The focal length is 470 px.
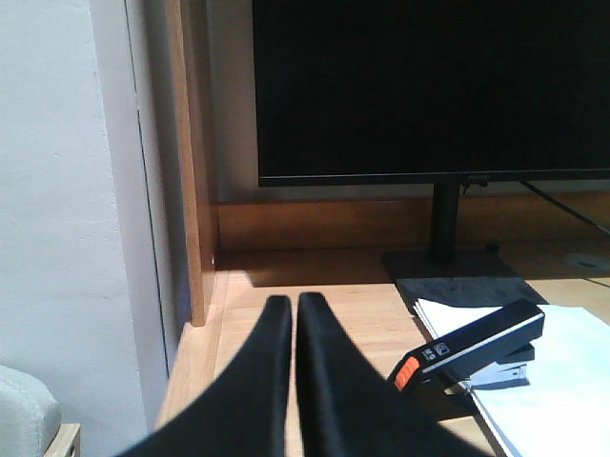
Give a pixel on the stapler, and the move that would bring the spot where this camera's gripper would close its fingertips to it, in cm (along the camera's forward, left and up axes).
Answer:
[469,350], offset (28.4, -15.0, -9.3)

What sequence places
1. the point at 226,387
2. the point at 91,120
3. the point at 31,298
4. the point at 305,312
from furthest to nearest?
the point at 31,298 > the point at 91,120 > the point at 305,312 > the point at 226,387

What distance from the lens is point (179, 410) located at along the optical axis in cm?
43.6

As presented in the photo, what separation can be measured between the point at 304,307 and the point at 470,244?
72.0 centimetres

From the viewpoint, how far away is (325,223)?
2.495 feet

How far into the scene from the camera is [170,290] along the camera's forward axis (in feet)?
2.136

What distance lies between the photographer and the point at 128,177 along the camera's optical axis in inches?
21.11

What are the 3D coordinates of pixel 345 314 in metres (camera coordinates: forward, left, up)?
(0.573, -0.063, -0.132)

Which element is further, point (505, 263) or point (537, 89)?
point (505, 263)

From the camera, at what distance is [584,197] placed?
30.88 inches

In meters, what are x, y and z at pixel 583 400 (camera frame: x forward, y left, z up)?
(0.396, -0.243, -0.163)

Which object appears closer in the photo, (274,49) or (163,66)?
(274,49)

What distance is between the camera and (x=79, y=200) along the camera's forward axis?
19.69 inches

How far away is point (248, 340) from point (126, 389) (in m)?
0.558

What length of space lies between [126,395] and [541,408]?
1.487ft

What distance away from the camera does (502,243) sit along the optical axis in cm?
77.0

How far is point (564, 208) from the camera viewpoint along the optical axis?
2.332 ft

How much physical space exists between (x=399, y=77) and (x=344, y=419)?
52.9 centimetres
